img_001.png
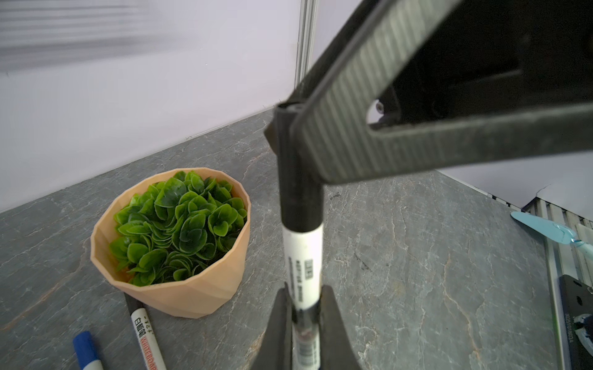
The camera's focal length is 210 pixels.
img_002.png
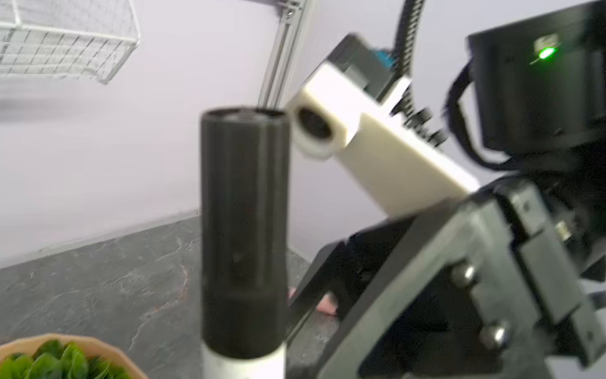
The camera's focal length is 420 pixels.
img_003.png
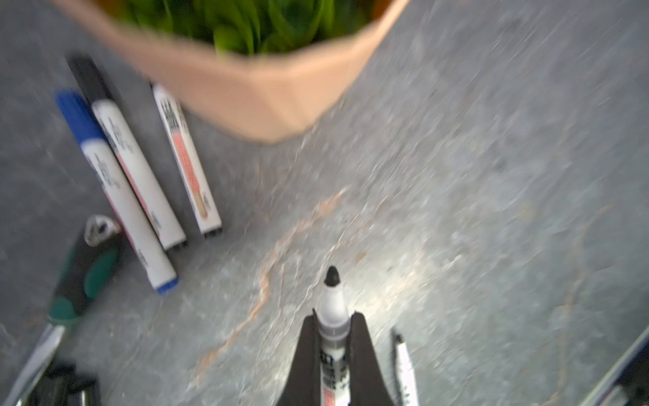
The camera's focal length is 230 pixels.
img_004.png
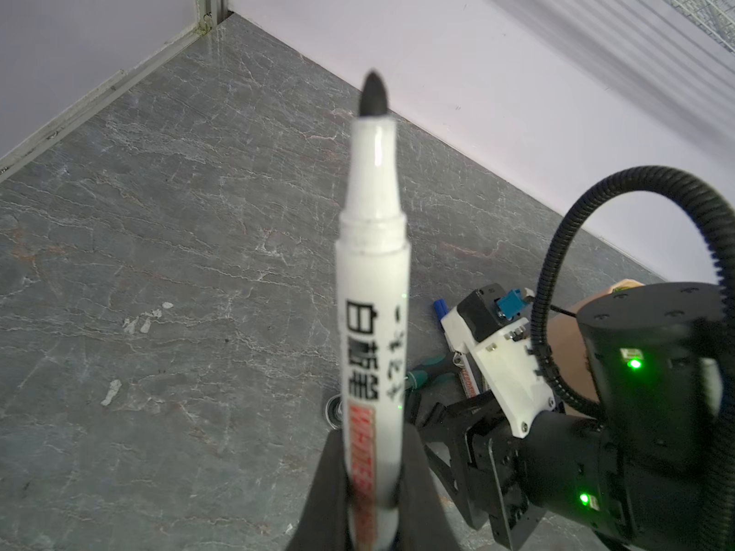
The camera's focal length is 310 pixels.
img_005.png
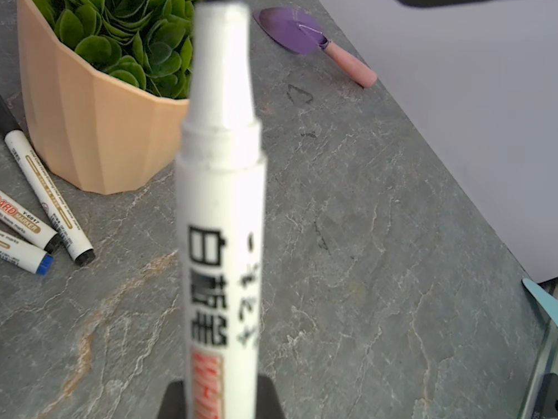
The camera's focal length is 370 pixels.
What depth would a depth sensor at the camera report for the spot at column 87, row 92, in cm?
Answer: 17.2 cm
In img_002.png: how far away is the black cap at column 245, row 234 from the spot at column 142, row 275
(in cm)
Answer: 55.7 cm
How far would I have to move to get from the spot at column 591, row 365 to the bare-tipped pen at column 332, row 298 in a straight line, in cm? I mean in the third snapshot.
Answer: 34.6 cm
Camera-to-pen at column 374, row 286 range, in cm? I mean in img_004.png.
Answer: 5.4 cm
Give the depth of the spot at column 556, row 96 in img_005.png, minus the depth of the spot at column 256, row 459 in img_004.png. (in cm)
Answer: 35.5 cm
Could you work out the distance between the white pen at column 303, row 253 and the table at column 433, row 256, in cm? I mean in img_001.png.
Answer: 37.2 cm
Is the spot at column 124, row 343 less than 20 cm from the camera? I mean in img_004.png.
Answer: no
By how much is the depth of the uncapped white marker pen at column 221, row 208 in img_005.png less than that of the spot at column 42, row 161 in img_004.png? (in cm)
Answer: 21.9 cm
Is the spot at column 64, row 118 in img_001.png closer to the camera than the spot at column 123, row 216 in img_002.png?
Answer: yes
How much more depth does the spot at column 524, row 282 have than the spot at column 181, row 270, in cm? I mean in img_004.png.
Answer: 16.7 cm
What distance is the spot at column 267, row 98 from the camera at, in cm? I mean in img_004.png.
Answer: 40.7 cm
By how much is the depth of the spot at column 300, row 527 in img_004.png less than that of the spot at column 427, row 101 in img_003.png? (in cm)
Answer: 15.6 cm
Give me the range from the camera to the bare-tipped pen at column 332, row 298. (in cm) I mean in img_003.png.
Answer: 8.0 cm
